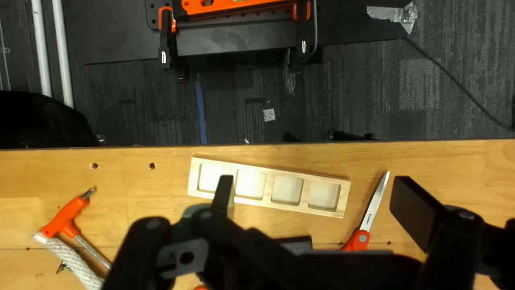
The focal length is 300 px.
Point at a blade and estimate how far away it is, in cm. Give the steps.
Position in the image: (371, 212)
Edge pixels: (364, 230), (387, 171)
Span in pixels = √((387 - 364)² + (230 - 171)²) = 63 px
True span ≈ 8.7 cm
Distance = focal length · true span / span in pixels = 300 · 8.7 / 63 = 41.4 cm
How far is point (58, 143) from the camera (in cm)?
112.1
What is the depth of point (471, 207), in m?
0.409
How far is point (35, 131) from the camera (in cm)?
107.2
